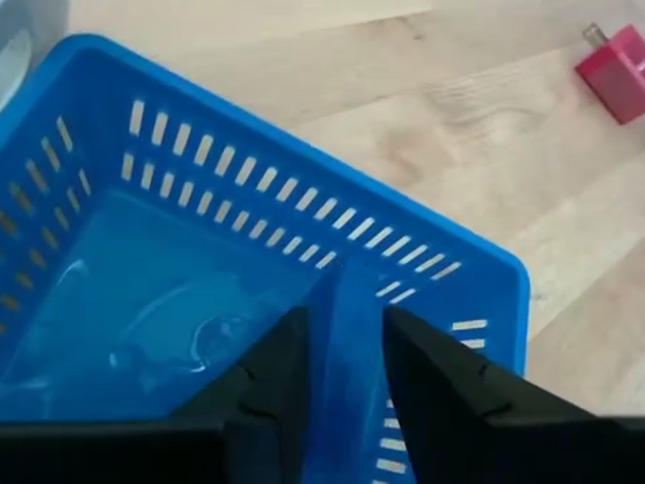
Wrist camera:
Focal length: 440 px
> Is the red block @ column 629, row 77 less than 6.9 in from where the fingers end? Yes or no?
no
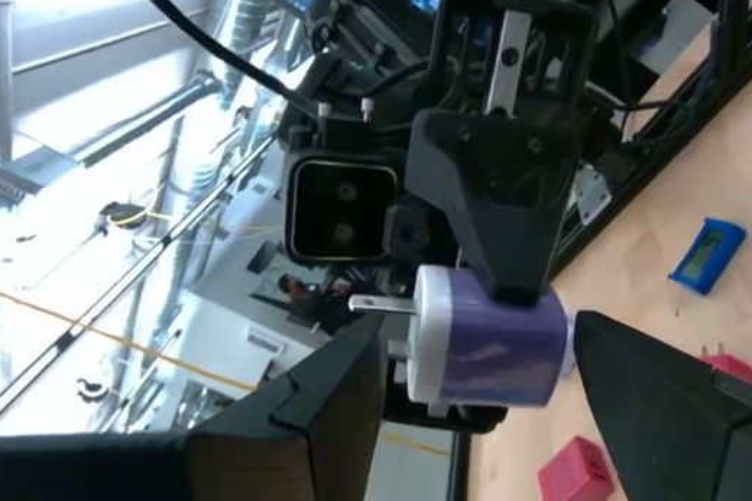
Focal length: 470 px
> Is the pink-red plug block @ column 574, row 478 less than 9.2 in from where the fingers end? Yes or no?
no
